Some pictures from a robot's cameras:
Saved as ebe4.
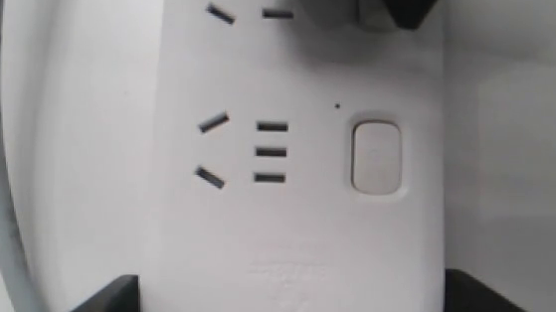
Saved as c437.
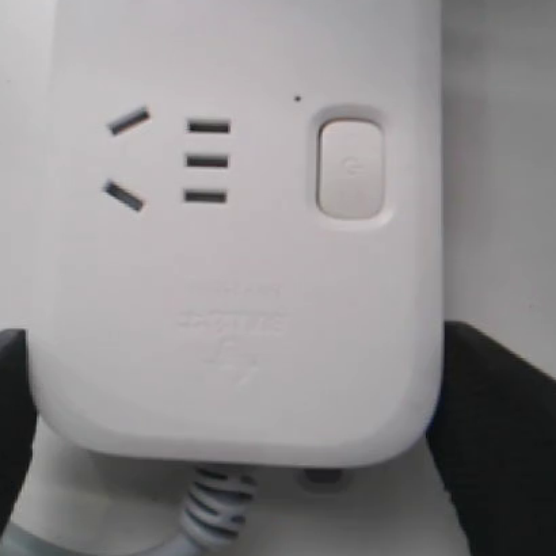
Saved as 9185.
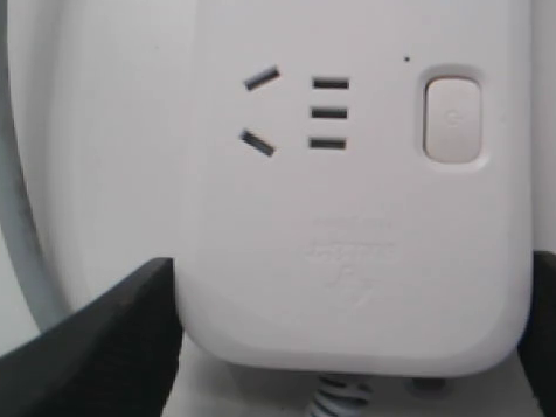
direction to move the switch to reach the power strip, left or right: left
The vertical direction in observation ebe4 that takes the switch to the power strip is down.
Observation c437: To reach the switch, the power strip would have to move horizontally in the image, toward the right.
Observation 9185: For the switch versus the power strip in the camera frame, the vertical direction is up.
